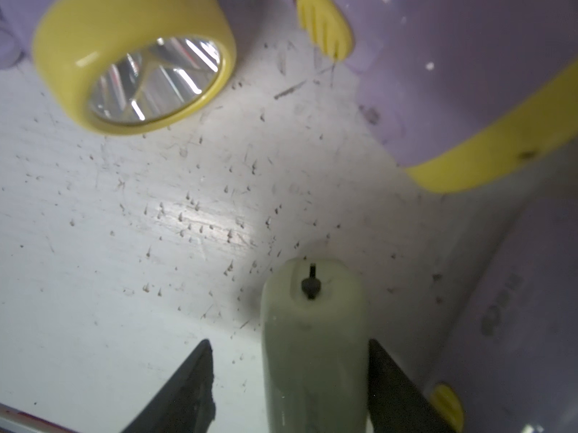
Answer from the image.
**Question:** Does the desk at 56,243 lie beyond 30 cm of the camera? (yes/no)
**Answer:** No.

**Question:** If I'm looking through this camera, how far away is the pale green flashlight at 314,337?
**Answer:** 7.4 cm.

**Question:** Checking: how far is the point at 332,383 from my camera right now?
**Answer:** 7.6 cm.

